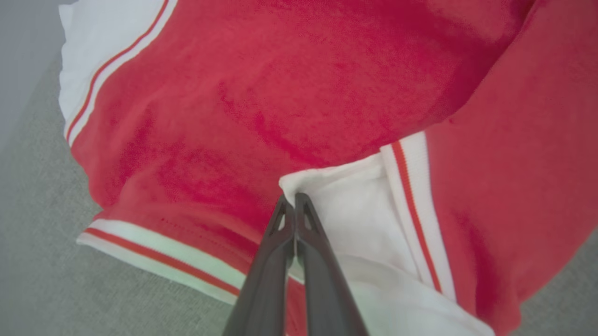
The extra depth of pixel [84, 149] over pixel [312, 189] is 1 inch.
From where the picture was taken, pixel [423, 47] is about 4 inches away.
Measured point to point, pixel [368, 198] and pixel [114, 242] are 4 inches apart.
